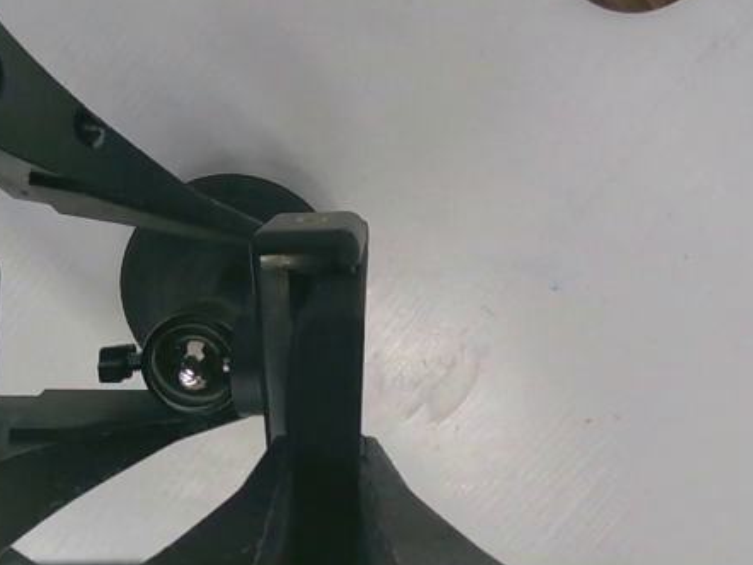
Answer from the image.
**Question:** State the distance between the gripper fingertips and the phone at (327,337).
**Answer:** 4.1 cm

